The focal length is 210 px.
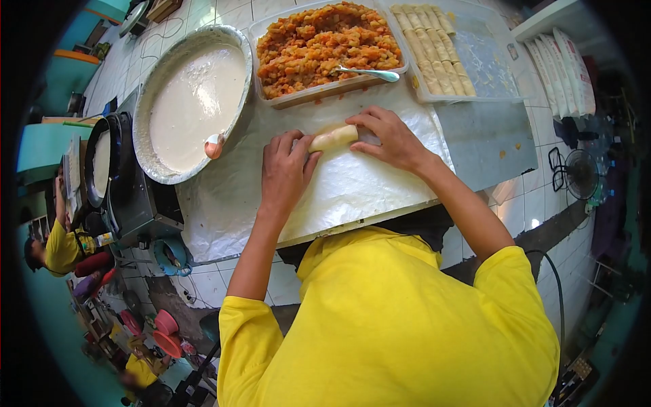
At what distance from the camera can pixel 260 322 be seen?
12.33 inches

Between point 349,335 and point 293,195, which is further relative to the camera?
point 293,195

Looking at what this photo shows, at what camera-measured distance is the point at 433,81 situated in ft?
1.050

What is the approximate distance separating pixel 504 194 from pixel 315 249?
104.2 centimetres

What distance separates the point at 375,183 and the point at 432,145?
13.5cm

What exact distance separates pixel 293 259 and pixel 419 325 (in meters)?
0.407

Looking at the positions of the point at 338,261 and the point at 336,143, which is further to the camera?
the point at 338,261

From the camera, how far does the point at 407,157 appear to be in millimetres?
311

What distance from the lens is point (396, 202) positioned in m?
0.382

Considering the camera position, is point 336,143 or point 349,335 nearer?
point 349,335

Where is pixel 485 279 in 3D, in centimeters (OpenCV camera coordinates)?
(23.5, 11.5, 24.9)

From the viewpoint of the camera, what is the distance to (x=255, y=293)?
33.5 cm

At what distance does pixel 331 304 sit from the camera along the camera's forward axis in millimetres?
295

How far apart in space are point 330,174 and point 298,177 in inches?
3.30

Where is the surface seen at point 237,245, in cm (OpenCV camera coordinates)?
(-21.3, 8.7, 41.4)

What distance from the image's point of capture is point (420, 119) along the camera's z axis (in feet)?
1.169

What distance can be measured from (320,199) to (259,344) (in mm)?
279

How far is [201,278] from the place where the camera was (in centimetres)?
123.8

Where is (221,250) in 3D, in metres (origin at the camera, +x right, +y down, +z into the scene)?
(-0.259, 0.102, 0.421)

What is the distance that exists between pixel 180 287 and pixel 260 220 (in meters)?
1.545

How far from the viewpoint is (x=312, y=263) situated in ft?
1.537
